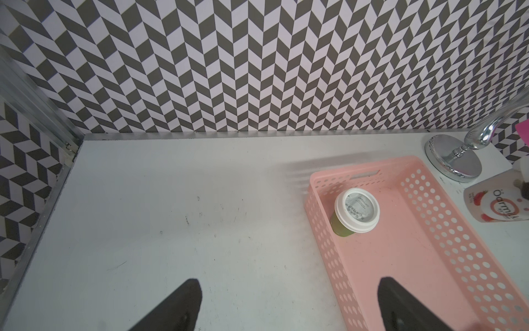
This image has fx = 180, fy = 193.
(1) Will the fingertips go beyond the pink basket at x=423, y=246 if the gripper is pushed forward 0.4 m?
Solution: yes
(2) Gripper needs clearance from the lid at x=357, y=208. Right or left?
Solution: left
(3) Which way along the left-right axis of the frame is the pink basket at x=423, y=246 from the hand?
Solution: right
